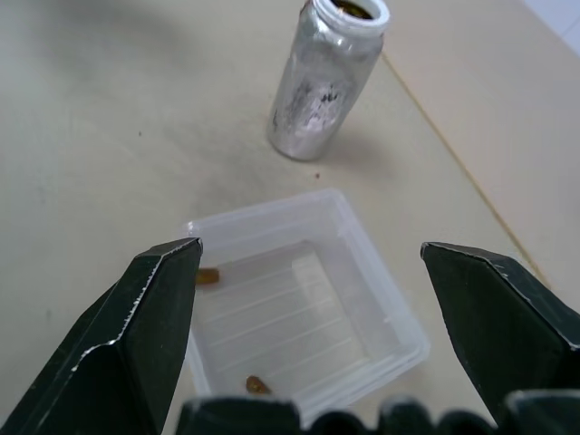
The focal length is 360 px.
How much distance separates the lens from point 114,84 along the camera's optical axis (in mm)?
276

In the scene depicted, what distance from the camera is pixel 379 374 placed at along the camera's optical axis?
8.09 inches

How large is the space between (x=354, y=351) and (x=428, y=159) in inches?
8.09

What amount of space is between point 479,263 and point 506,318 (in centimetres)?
1.2

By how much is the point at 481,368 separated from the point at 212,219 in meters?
0.175

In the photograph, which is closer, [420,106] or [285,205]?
[285,205]

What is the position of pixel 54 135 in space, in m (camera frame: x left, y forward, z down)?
(0.156, 0.239, -0.055)

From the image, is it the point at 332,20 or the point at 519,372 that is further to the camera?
the point at 332,20

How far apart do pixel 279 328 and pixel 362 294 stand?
0.201 ft

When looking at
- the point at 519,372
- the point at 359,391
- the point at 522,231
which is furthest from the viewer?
the point at 522,231

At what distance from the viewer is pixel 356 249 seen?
0.805ft

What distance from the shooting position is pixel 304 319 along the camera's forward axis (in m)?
0.217

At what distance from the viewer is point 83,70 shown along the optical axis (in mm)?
275

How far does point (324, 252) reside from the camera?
0.246 metres

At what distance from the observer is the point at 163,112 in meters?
0.275

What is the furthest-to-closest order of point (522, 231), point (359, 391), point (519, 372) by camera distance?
point (522, 231), point (359, 391), point (519, 372)

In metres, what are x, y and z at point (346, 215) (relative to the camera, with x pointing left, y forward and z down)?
(-0.043, 0.252, -0.001)

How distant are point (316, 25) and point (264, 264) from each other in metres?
0.146

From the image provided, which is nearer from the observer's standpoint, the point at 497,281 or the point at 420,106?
the point at 497,281

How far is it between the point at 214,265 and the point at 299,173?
0.104m

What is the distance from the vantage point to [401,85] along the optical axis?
396 mm

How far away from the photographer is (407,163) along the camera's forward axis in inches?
12.76

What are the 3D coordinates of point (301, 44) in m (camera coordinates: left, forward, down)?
(-0.009, 0.215, -0.104)
